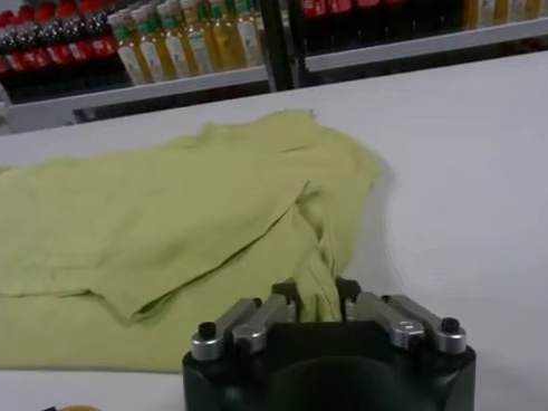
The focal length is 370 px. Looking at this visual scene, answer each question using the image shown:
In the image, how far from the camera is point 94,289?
289 mm

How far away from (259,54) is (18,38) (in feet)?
2.305

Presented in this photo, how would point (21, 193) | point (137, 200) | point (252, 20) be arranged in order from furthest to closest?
point (252, 20), point (21, 193), point (137, 200)

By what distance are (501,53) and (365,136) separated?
98.8cm

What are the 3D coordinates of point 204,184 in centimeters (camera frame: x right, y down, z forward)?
(-7.0, -2.1, 38.6)

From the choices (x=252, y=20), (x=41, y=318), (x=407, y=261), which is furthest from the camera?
(x=252, y=20)

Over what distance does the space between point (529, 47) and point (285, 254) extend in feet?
3.911

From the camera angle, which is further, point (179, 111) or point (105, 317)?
point (179, 111)

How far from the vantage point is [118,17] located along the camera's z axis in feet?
3.526

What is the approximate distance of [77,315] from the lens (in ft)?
0.899

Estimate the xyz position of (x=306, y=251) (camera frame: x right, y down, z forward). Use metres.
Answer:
(0.024, 0.034, 0.269)

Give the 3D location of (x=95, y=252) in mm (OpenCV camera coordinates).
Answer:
(-151, 40, 328)

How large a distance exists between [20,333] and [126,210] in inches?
5.46

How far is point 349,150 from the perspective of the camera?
0.377 metres

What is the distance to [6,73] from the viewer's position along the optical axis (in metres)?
1.200

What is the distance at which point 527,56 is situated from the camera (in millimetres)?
502

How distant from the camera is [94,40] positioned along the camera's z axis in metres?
1.108

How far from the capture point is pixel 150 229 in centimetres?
33.8

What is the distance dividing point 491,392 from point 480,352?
21 millimetres

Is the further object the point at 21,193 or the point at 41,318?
the point at 21,193

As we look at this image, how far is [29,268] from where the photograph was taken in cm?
33.1

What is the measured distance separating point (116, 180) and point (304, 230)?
0.256 metres

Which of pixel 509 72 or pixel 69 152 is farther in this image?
pixel 69 152
